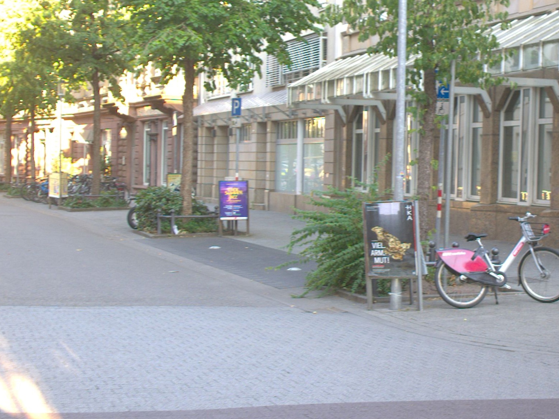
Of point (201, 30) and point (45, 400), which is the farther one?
point (201, 30)

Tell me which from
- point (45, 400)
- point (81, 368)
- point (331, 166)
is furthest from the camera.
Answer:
point (331, 166)

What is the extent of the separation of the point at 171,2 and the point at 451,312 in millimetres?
14828

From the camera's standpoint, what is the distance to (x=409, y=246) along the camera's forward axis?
1423cm

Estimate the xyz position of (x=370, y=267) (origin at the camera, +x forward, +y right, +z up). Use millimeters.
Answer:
(15678, 1145, -725)

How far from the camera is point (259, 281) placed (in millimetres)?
18143

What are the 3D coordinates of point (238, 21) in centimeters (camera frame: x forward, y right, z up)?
(2763, -92, 415)

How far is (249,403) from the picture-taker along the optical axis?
8203 mm

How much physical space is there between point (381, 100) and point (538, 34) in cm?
942

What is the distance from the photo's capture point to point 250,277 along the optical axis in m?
18.7

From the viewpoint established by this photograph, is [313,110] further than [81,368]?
Yes

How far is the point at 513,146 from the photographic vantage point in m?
25.0

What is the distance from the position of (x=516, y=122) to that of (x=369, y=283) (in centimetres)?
1054

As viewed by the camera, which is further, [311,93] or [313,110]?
[313,110]

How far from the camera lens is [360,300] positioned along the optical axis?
15.5m

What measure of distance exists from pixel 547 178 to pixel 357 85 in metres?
6.57

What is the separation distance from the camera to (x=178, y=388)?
8.79m

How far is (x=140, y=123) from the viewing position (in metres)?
60.1

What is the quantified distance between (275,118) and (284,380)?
103ft

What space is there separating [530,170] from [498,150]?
51.7 inches

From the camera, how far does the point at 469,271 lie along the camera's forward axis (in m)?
14.3

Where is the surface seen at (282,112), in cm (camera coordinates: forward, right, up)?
(4027, 10, 313)

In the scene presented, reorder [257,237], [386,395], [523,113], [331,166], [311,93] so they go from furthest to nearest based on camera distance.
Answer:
1. [331,166]
2. [311,93]
3. [257,237]
4. [523,113]
5. [386,395]
